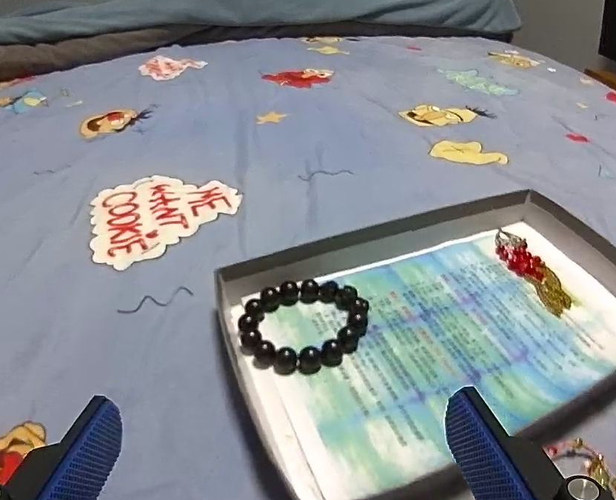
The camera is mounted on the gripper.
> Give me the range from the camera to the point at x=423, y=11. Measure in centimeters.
113.3 cm.
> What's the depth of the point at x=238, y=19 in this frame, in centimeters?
106.1 cm.
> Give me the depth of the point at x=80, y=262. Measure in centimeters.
36.0 cm.
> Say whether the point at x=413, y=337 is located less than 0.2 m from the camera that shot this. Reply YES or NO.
NO.
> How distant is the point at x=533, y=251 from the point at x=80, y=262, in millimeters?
394 mm.
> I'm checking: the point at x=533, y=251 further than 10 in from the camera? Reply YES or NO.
YES.
